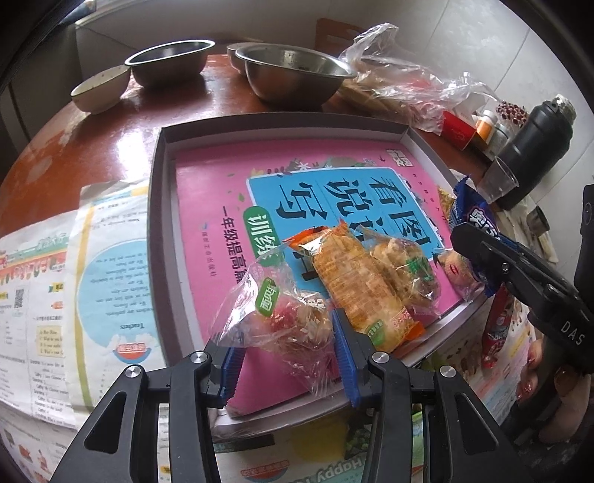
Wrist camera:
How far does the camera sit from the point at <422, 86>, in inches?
8.8 in.

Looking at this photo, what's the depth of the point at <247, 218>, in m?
0.163 m.

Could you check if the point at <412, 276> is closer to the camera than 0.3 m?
Yes.

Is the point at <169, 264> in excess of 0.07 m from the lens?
Yes.

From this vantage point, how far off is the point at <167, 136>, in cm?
16.1 cm.

